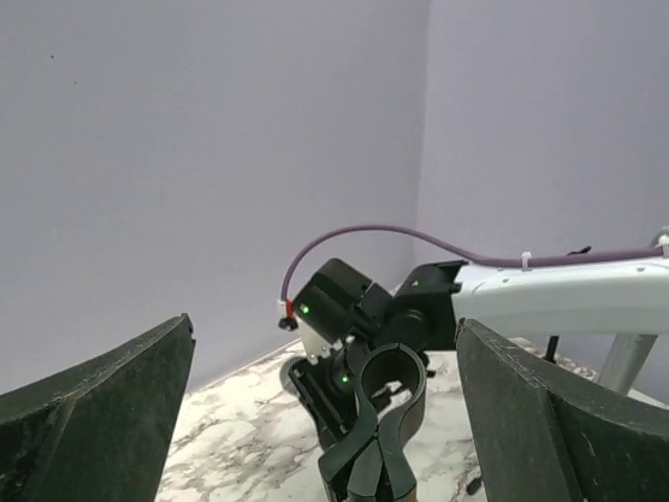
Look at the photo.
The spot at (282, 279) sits 819 millimeters from the camera.
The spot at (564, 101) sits 740 millimeters from the camera.
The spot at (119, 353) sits 110 millimeters from the camera.
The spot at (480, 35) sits 814 millimeters from the camera.
